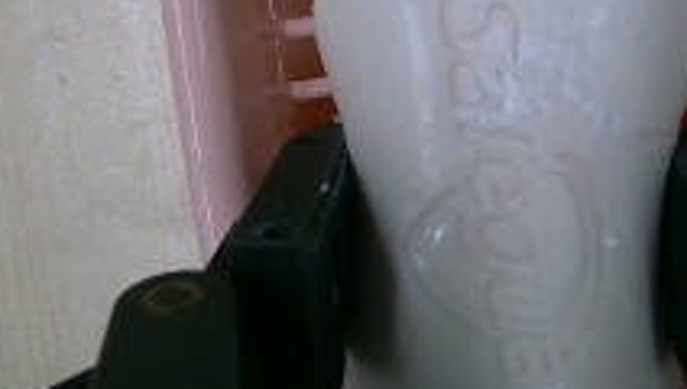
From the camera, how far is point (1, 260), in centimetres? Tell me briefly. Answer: The distance from the camera to point (1, 260) is 13.9 centimetres.
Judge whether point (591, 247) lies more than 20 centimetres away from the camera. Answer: nope
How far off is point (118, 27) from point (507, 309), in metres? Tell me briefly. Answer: The straight-line distance between point (507, 309) and point (118, 27) is 0.094 metres.
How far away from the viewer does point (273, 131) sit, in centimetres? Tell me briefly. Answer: Point (273, 131) is at a depth of 9.8 centimetres.
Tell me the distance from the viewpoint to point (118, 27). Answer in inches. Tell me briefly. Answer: Looking through the camera, point (118, 27) is about 5.2 inches away.
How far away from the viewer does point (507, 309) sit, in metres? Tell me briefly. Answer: Looking through the camera, point (507, 309) is about 0.069 metres away.
